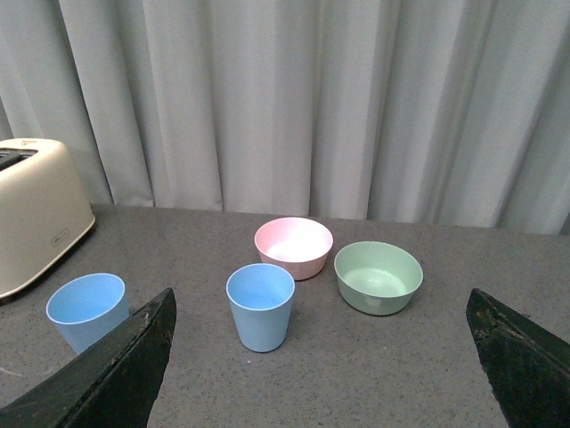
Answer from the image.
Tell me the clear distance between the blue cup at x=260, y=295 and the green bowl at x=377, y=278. 0.075m
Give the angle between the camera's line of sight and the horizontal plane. 30 deg
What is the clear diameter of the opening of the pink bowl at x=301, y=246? 0.116m
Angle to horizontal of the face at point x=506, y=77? 90 deg
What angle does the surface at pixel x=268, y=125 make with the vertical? 3 deg
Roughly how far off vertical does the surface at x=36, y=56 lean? 5 deg
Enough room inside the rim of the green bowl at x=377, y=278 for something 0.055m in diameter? yep
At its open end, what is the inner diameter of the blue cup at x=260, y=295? 0.072m
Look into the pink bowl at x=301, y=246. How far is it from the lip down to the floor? 0.044m
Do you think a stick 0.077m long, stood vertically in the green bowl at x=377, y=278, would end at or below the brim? nope
